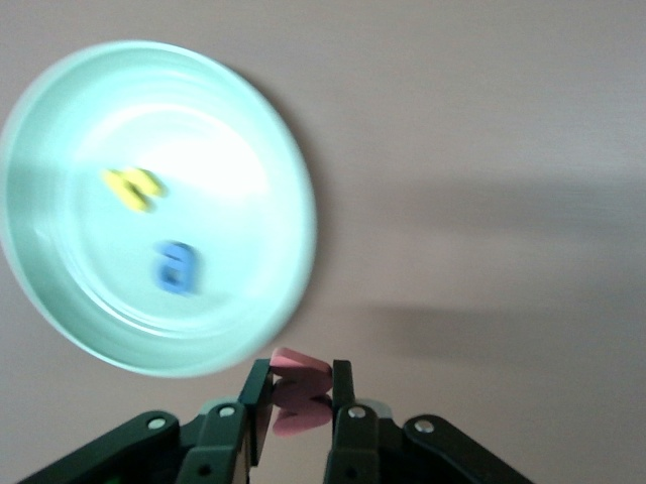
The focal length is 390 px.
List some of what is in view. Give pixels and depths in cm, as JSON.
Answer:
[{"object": "round green plate", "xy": [288, 183], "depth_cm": 22.7}]

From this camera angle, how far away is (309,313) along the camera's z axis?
0.254 m

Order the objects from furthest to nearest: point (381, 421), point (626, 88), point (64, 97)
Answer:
point (64, 97), point (626, 88), point (381, 421)

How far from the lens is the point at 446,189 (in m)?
0.229

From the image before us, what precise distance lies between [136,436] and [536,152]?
0.229 meters

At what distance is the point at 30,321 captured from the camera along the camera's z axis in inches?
11.23

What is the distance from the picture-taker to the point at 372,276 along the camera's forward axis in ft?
0.802

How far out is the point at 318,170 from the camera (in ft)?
0.778

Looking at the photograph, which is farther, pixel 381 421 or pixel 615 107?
pixel 615 107

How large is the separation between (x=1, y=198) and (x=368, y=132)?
23.0cm

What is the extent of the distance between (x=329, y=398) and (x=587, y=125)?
0.200 metres

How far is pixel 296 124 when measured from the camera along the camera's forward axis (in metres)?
0.234

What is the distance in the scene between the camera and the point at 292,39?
0.741 feet

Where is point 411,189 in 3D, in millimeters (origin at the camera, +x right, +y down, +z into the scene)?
(50, -34, 232)

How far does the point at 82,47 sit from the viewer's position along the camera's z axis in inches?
9.60

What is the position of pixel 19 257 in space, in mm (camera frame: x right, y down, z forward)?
(-197, 7, 249)

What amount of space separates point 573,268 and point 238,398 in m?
0.203

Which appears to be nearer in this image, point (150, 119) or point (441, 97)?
point (441, 97)
